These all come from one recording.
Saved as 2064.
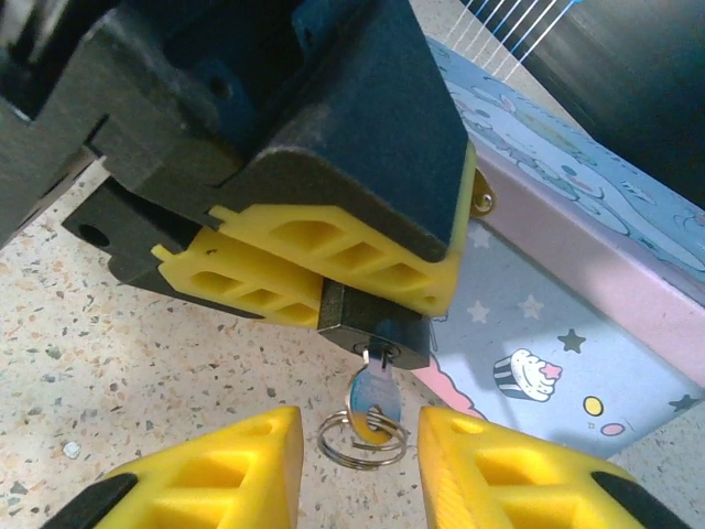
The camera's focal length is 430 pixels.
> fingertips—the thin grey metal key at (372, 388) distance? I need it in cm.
roughly 0.9 centimetres
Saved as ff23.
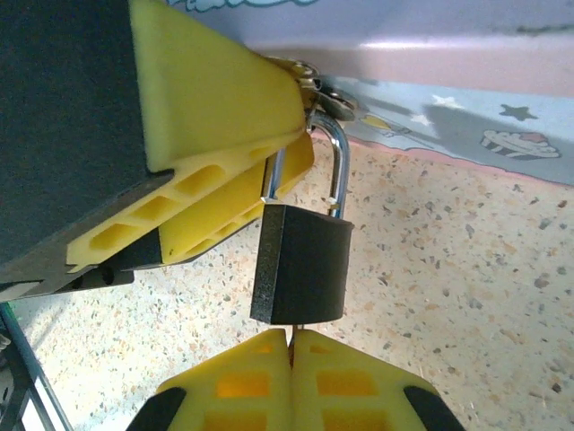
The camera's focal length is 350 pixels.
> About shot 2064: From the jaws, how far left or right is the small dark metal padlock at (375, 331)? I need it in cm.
right by 0.3 centimetres
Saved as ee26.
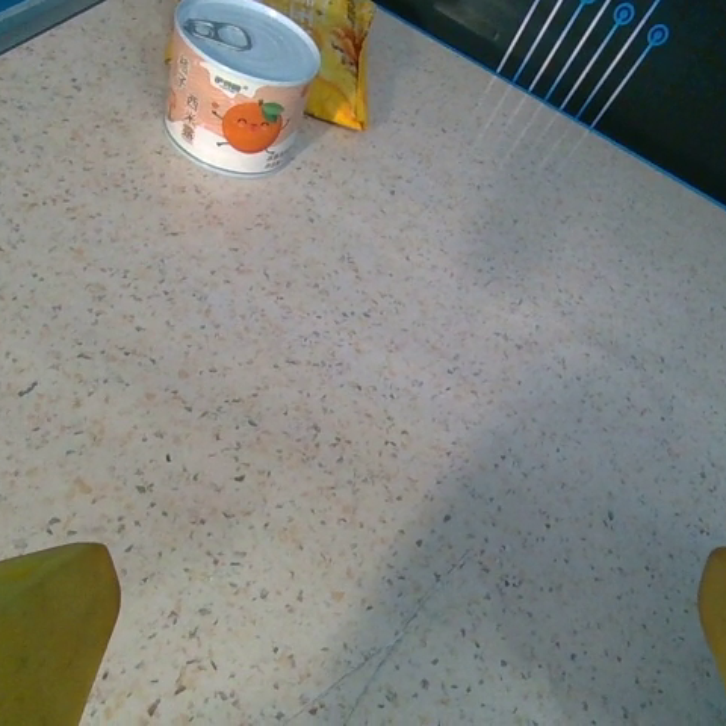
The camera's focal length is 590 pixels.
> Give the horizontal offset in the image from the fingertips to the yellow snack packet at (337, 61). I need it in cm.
left by 4.8 centimetres
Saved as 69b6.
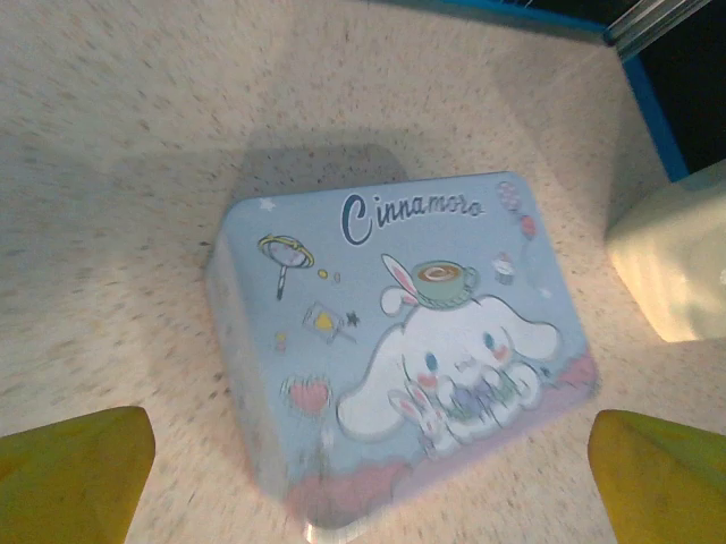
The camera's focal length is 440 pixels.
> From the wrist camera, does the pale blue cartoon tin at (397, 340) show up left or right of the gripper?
right
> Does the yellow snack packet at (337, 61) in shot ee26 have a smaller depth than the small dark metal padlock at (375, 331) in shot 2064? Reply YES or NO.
NO
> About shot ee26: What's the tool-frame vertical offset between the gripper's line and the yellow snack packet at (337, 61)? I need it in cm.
up by 7.4 centimetres
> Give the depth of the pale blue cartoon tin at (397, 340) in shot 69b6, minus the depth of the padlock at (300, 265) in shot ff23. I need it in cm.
9.7 centimetres
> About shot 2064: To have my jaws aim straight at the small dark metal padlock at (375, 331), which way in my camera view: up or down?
up
